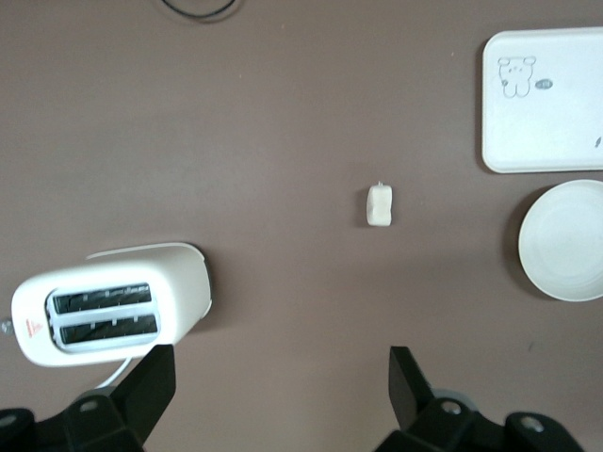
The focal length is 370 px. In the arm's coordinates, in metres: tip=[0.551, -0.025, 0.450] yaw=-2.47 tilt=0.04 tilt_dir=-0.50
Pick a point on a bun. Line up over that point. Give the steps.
Bun: pixel (381, 204)
Where the gripper would land: (303, 253)
Offset right in the picture ~ 0.125 m
Offset up in the picture ~ 0.078 m
Picture right, in the arm's axes = (cos(yaw), sin(yaw)) = (cos(-2.47), sin(-2.47)) = (-0.783, -0.622)
Picture up, in the arm's axes = (-sin(yaw), cos(yaw)) = (0.622, -0.783)
Move = offset right * picture right + offset up * picture up = 0.125 * (-0.783, -0.622) + 0.078 * (0.622, -0.783) = (-0.049, -0.139) m
Goal = tip + move = (0.551, -0.025) + (-0.049, -0.139) = (0.502, -0.164) m
Length of the move = sqrt((-0.049)**2 + (-0.139)**2) = 0.147 m
Already lined up (within 0.02 m)? 0.147 >= 0.02, so no
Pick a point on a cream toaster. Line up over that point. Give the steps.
Cream toaster: pixel (103, 306)
Where the gripper would land: (303, 253)
Offset right in the picture ~ -0.271 m
Offset up in the picture ~ -0.053 m
Picture right, in the arm's axes = (cos(yaw), sin(yaw)) = (cos(-2.47), sin(-2.47)) = (-0.783, -0.622)
Picture up, in the arm's axes = (-sin(yaw), cos(yaw)) = (0.622, -0.783)
Move = offset right * picture right + offset up * picture up = -0.271 * (-0.783, -0.622) + (-0.053) * (0.622, -0.783) = (0.179, 0.210) m
Goal = tip + move = (0.551, -0.025) + (0.179, 0.210) = (0.730, 0.185) m
Length of the move = sqrt(0.179**2 + 0.210**2) = 0.276 m
Already lined up (within 0.02 m)? 0.276 >= 0.02, so no
